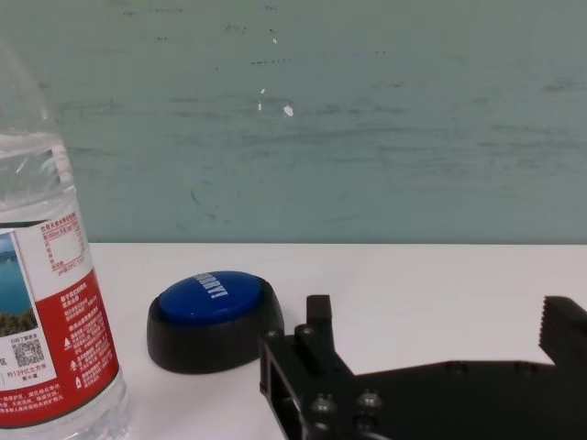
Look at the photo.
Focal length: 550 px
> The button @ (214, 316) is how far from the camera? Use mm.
323 millimetres
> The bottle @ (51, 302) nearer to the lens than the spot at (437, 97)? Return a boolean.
True
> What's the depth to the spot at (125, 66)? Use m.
0.511 metres
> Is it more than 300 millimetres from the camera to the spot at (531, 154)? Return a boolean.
True
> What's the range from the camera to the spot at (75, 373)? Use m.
0.239 metres
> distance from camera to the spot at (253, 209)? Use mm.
525 millimetres
